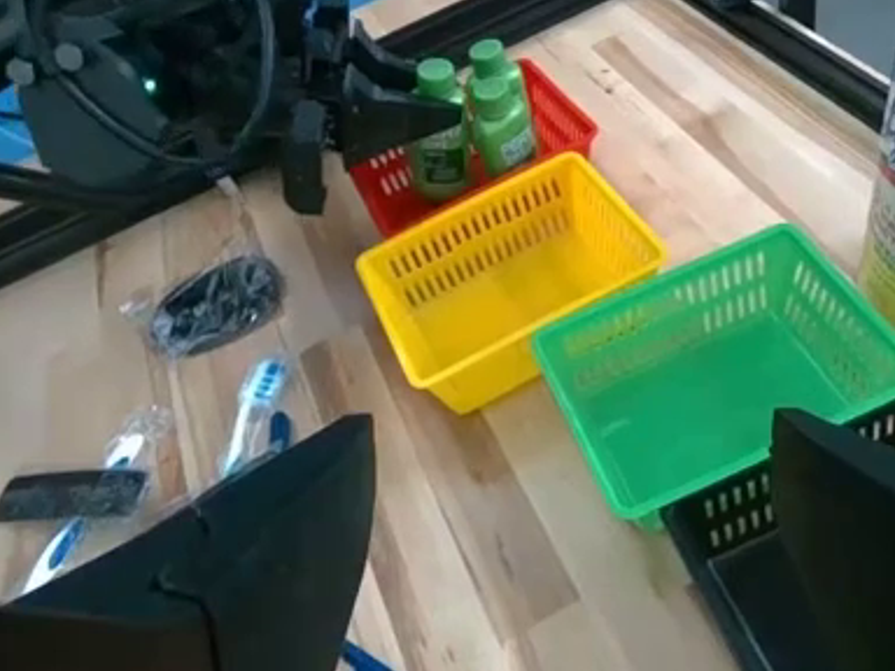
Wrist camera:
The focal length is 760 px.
1. Horizontal and vertical move so the jaws point at the small green bottle seen at (502, 122) (metres)? Format: JSON Count right and down as positive.
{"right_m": -0.020, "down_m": -0.001}
2. does the red tray seen at (562, 122) fall within 0.3 m of gripper tips
Format: JSON
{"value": false}
3. how much further forward from the jaw tips to the small green bottle seen at (502, 122)
Measure in metres. Format: JSON
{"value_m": 0.387}
